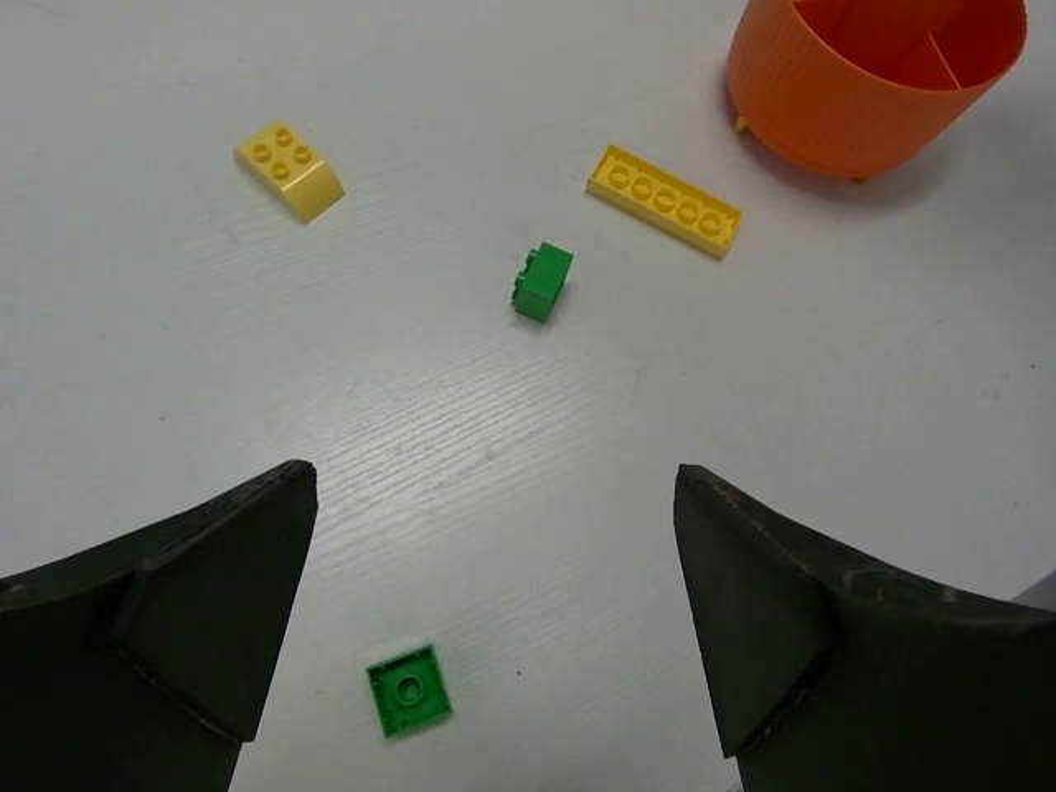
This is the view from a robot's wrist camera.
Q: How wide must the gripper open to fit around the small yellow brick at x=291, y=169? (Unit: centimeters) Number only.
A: 3
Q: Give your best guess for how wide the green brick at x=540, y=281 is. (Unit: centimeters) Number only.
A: 2
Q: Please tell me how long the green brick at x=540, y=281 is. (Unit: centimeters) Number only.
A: 4
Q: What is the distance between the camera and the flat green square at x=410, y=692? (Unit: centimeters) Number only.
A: 30
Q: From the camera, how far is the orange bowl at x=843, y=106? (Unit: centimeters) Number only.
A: 36
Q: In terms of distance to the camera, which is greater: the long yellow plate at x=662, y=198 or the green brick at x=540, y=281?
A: long yellow plate
